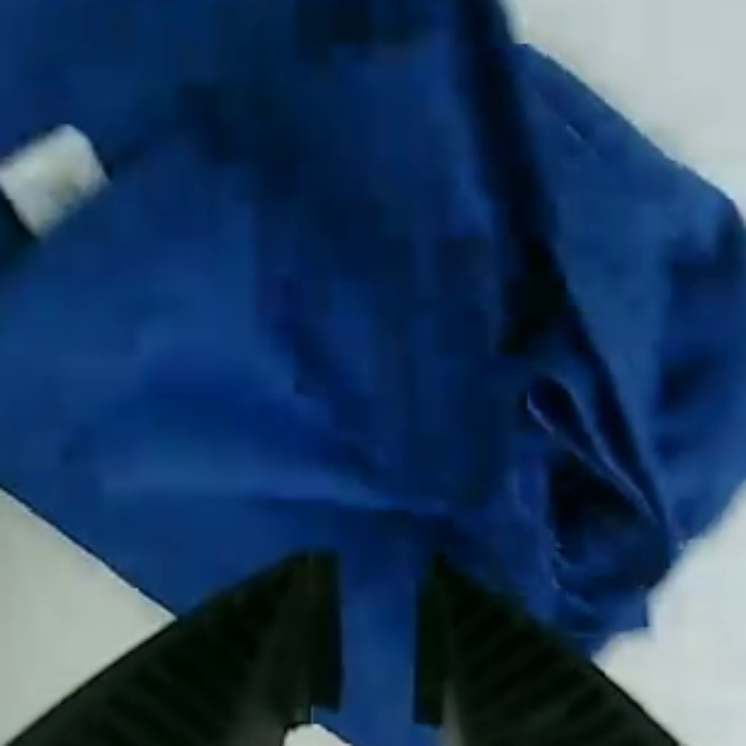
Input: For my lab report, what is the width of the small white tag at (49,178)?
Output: about 18 mm
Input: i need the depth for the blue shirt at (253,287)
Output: about 203 mm
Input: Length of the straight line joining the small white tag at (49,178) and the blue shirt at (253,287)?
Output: about 41 mm
